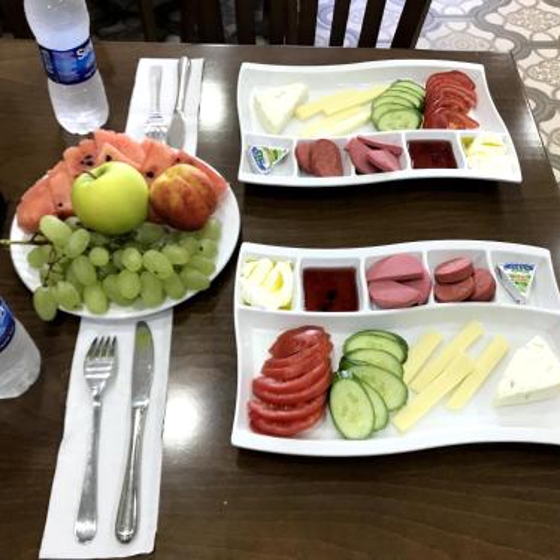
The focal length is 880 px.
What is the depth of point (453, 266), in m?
0.878
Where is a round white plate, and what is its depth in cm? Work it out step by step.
Location: (136, 308)
Endpoints: (23, 281), (235, 245)
Size in pixels = √((235 − 23)² + (281 − 245)²) = 215 px
Real size ≈ 22.2 cm
Depth = focal length × real size ÷ size in pixels = 880 × 22.2 ÷ 215 = 90.9 cm
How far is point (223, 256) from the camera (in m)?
0.895
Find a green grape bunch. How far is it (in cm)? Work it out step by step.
Location: (118, 265)
Endpoints: (32, 268), (217, 256)
Size in pixels = √((217 − 32)² + (268 − 256)²) = 185 px
Real size ≈ 17.8 cm
Depth = focal length × real size ÷ size in pixels = 880 × 17.8 ÷ 185 = 84.7 cm
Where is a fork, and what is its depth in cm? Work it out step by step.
Location: (96, 386)
Endpoints: (84, 541), (103, 336)
Size in pixels = √((103 − 84)² + (541 − 336)²) = 206 px
Real size ≈ 19.1 cm
Depth = focal length × real size ÷ size in pixels = 880 × 19.1 ÷ 206 = 81.6 cm
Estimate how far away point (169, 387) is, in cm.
82.3
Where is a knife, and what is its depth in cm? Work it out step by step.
Location: (136, 432)
Endpoints: (124, 541), (147, 324)
Size in pixels = √((147 − 124)² + (541 − 324)²) = 218 px
Real size ≈ 19.8 cm
Depth = focal length × real size ÷ size in pixels = 880 × 19.8 ÷ 218 = 79.9 cm
